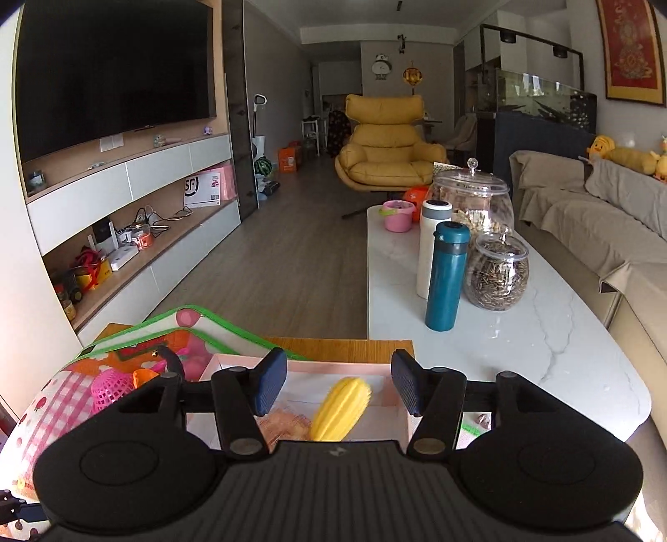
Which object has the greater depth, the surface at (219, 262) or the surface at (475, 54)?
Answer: surface at (475, 54)
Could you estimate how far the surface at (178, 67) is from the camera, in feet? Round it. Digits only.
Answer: 5
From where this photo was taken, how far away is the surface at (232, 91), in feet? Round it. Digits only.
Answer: 7
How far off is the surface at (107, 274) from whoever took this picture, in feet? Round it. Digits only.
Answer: 4
